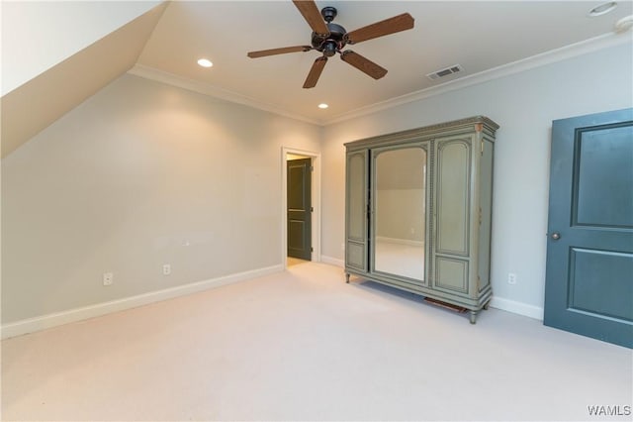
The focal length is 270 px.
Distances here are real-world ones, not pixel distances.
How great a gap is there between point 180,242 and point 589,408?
3873 mm

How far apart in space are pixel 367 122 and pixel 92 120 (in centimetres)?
353

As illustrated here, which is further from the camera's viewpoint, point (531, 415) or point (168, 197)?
point (168, 197)

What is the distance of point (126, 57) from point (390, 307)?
12.1ft

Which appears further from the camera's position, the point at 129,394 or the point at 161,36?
the point at 161,36

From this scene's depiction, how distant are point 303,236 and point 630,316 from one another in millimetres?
4208

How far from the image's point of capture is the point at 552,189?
2568 mm

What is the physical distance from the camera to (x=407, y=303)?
3.17 metres

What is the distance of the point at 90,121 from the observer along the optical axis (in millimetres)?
2703

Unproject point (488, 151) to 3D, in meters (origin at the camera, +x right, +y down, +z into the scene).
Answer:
(1.83, -0.64, 2.85)

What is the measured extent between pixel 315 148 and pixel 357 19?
283 centimetres

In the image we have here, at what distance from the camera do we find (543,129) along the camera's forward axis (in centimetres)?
272

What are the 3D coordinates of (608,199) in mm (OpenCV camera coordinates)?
(2512, -98, 2297)

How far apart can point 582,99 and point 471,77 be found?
1050 mm

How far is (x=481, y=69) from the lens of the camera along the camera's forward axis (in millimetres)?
2967

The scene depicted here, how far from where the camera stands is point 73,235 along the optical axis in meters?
2.65

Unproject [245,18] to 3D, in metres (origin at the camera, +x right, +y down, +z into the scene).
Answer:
(-0.56, -1.53, 2.12)

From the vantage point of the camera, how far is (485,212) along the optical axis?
2.88 meters

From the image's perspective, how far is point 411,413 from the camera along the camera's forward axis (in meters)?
1.57

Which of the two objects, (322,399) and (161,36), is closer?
(322,399)

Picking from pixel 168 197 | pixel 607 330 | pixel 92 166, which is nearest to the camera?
pixel 607 330

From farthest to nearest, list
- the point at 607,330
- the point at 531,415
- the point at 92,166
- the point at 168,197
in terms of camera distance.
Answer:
the point at 168,197 → the point at 92,166 → the point at 607,330 → the point at 531,415

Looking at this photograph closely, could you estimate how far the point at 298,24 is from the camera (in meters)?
2.19
